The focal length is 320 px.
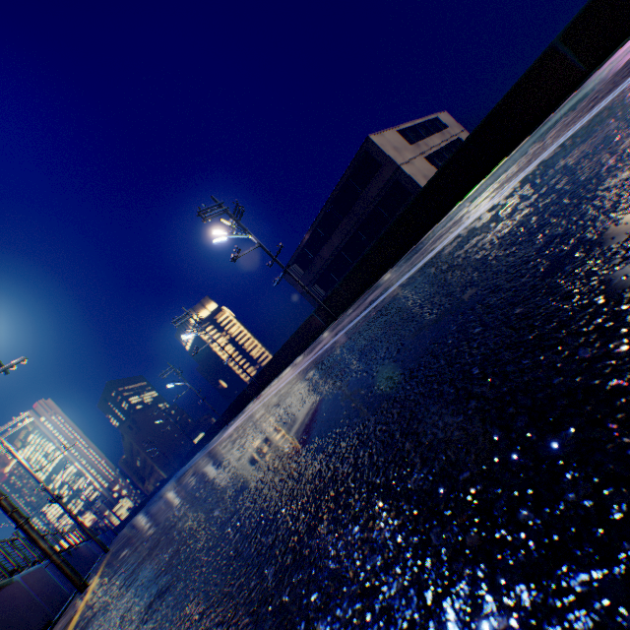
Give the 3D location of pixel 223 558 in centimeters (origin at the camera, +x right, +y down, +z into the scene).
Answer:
(-43, 115, 149)

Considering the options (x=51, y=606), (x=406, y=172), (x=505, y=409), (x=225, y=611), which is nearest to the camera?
(x=505, y=409)

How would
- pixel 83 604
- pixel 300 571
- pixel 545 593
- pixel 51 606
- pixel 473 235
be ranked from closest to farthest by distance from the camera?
1. pixel 545 593
2. pixel 300 571
3. pixel 473 235
4. pixel 83 604
5. pixel 51 606

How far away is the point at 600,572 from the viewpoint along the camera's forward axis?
38 centimetres

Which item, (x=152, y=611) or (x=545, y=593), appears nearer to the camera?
(x=545, y=593)

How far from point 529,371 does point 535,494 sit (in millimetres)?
349

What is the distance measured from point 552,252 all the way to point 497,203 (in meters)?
2.74

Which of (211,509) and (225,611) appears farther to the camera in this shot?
(211,509)

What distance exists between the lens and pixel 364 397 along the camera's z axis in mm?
1732

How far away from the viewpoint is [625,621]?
33 centimetres

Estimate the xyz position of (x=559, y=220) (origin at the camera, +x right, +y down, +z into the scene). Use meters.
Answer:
(1.15, -0.45, 1.48)

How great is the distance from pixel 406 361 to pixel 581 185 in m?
1.28

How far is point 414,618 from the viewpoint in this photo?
0.52 metres

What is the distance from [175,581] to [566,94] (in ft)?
41.1

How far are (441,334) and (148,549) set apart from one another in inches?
186

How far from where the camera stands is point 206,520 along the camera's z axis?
8.36 ft

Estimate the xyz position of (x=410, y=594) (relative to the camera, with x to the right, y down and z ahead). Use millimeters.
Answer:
(171, 496, 560)

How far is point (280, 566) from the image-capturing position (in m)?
1.01

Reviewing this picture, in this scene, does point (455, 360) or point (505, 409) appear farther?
point (455, 360)

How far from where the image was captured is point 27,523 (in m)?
7.68

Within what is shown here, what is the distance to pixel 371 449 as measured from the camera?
1.15m

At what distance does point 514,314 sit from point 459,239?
293cm

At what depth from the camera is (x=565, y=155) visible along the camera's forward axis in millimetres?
2607
